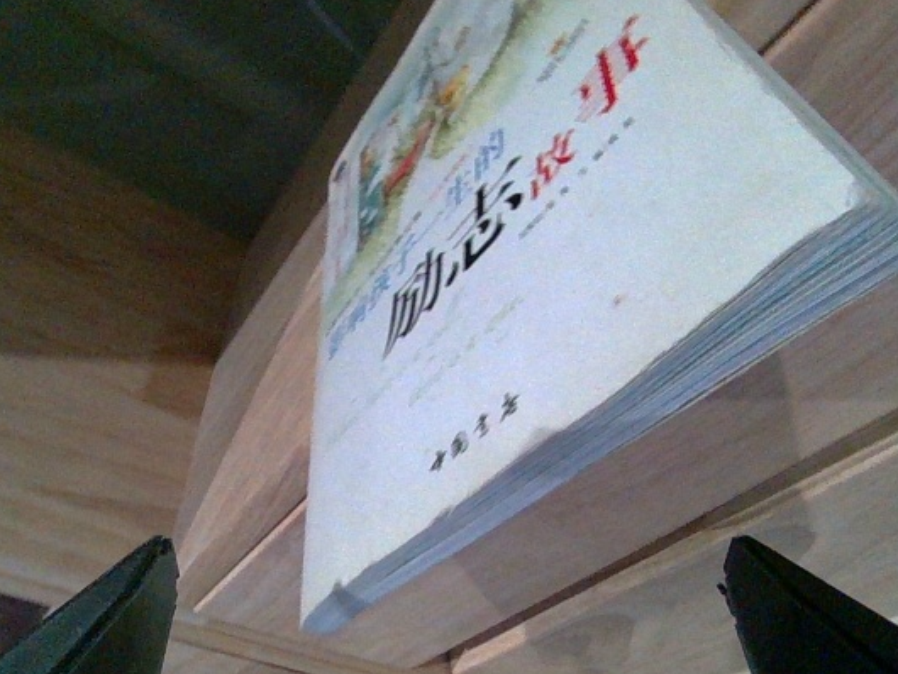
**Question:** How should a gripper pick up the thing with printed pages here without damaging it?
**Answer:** Grip it firmly across its thickness, keeping the cover and pages together so they don't bend or fan open.

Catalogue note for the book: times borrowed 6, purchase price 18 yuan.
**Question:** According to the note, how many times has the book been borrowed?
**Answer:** 6 times

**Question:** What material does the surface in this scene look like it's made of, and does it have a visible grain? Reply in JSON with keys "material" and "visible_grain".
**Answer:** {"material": "wood", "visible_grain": true}

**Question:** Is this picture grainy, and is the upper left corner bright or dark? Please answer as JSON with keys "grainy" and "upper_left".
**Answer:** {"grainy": true, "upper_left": "dark"}

**Question:** offset fingertips→the paperback at (561, 283), gripper frame, all three axes
**Answer:** 2 cm right; 3 cm up; 4 cm forward

